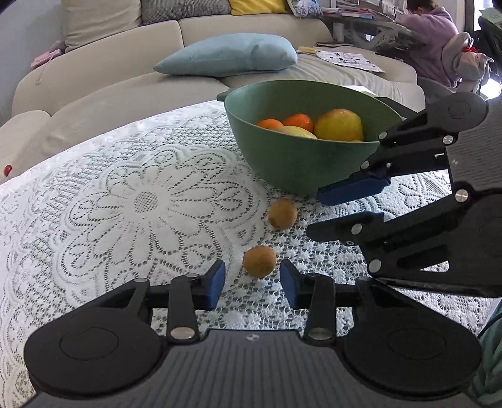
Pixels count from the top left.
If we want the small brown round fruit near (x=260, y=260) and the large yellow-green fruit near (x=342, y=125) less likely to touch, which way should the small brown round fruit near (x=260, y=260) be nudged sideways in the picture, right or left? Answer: left
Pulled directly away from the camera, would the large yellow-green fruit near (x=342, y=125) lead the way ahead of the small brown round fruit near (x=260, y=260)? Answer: yes
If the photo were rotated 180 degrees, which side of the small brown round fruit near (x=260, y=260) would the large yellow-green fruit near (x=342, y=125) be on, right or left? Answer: left
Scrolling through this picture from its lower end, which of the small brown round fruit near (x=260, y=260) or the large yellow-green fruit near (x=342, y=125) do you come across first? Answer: the small brown round fruit
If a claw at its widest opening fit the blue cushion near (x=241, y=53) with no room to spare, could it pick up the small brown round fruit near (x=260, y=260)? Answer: yes
